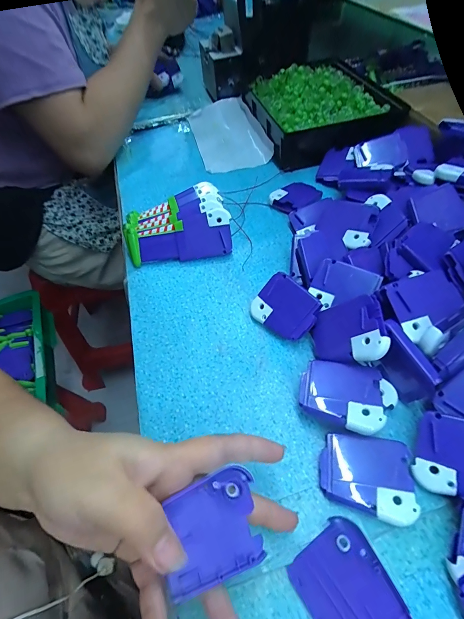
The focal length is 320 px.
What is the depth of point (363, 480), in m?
0.219
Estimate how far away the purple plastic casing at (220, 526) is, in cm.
18.5
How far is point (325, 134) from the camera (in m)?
0.481
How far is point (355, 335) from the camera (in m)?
0.257
